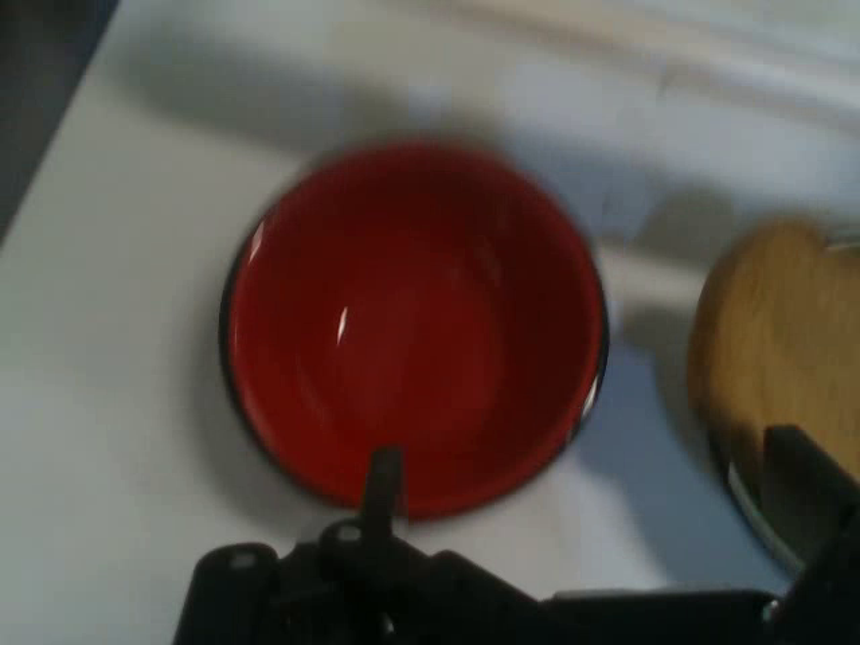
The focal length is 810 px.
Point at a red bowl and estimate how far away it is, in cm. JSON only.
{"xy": [414, 323], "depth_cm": 37.6}
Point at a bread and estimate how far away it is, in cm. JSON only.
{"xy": [780, 350], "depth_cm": 30.8}
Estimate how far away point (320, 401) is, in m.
0.359
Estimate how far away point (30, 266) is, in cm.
38.1
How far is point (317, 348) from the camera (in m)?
0.368
